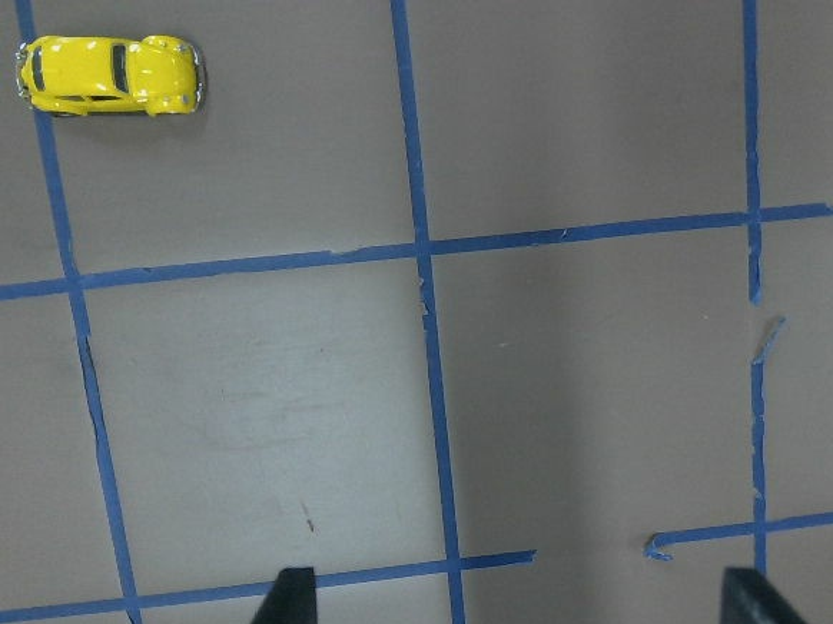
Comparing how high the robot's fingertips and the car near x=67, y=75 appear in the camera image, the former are lower.
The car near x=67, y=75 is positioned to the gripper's left.
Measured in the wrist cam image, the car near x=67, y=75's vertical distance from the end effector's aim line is 19 centimeters up.
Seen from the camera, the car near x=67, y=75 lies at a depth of 41 centimeters.
